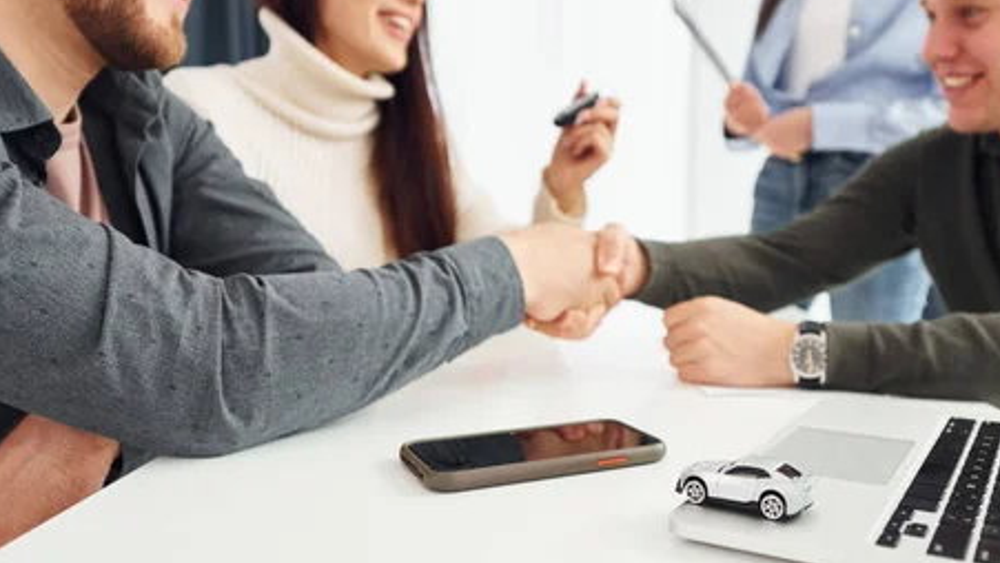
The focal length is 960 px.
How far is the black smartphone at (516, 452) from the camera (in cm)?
68.2
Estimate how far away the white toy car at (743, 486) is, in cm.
53.4
